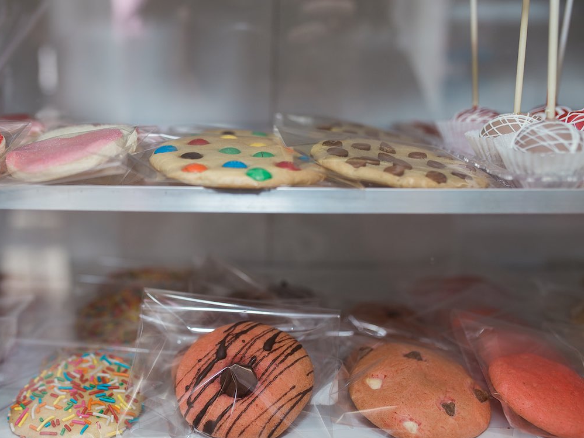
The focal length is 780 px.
So how long's the m&m cookie at (233, 161)?
(A) 45 millimeters (B) 22 millimeters (C) 11 millimeters (D) 91 millimeters
(D)
How far does the m&m cookie at (233, 161) lie from the point of view of this shot?
(A) 407 millimeters (B) 261 millimeters
(A)
